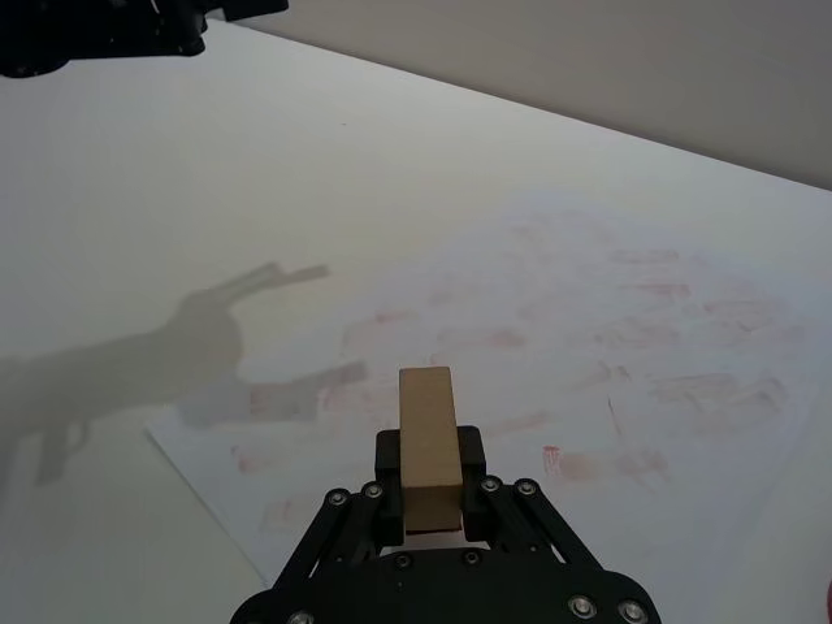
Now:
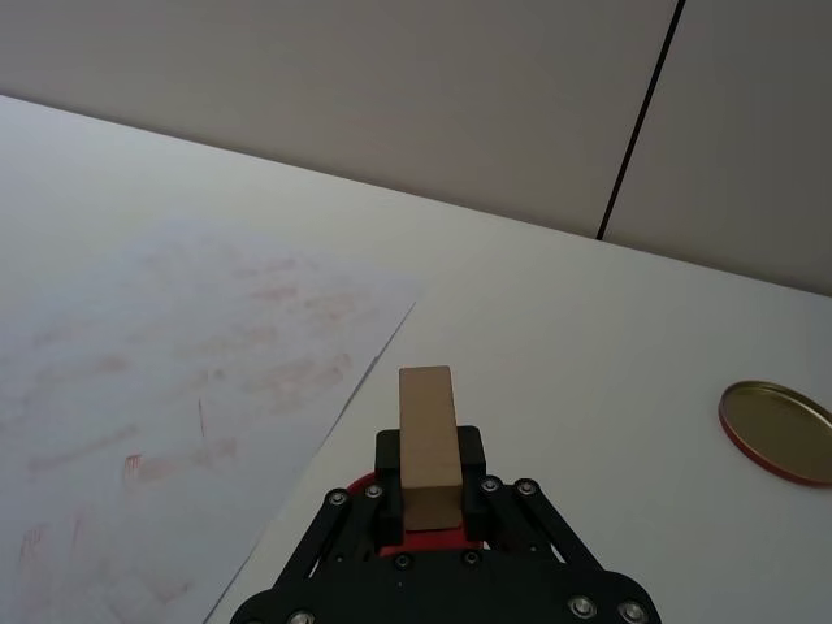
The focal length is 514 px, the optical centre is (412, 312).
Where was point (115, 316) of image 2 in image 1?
[497, 288]
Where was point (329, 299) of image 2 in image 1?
[733, 306]
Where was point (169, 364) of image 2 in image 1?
[565, 350]
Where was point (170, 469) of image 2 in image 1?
[594, 473]
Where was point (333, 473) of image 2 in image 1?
[801, 532]
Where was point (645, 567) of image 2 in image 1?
out of view
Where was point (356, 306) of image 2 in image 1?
[770, 319]
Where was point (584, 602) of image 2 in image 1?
on the gripper
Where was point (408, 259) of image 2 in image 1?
[825, 270]
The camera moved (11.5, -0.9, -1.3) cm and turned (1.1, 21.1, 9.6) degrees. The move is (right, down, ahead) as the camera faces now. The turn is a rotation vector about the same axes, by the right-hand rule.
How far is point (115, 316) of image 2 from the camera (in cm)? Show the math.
Same point in image 1: (497, 288)
Lens distortion: small
With the camera's turn undone = (497, 288) rotated by (-1.1, -21.1, -9.6) degrees = (302, 300)
Shift in x = 302 − 115 = 187 px
Pixels from centre = 302 − 412 = -110 px
Depth = (focal length × move right − pixels from centre × move ahead) / shift = (514 × 11.5 − (-110) × (-1.3)) / 187 = (5911 − 143) / 187 = 5768 / 187 = 30.8 cm
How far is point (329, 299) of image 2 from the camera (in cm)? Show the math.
Same point in image 1: (733, 306)
Lens distortion: small
With the camera's turn undone = (733, 306) rotated by (-1.1, -21.1, -9.6) degrees = (508, 284)
Shift in x = 508 − 329 = 179 px
Pixels from centre = 508 − 412 = 96 px
Depth = (focal length × move right − pixels from centre × move ahead) / shift = (514 × 11.5 − 96 × (-1.3)) / 179 = (5911 − (-124.8)) / 179 = 6035.8 / 179 = 33.7 cm
